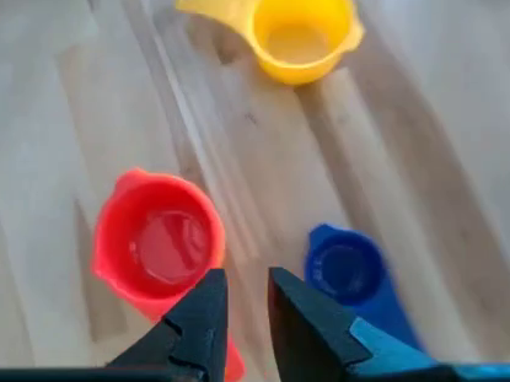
<question>How far must the arm move sideways so the gripper is aligned with the small dark blue cup at pixel <347, 267>? I need it in centimeters.</question>
<answer>right 8.3 centimetres</answer>
<question>What's the approach distance from the fingertips to the small dark blue cup at pixel <347, 267>? I need it in centimeters.</question>
<answer>roughly 15.2 centimetres</answer>
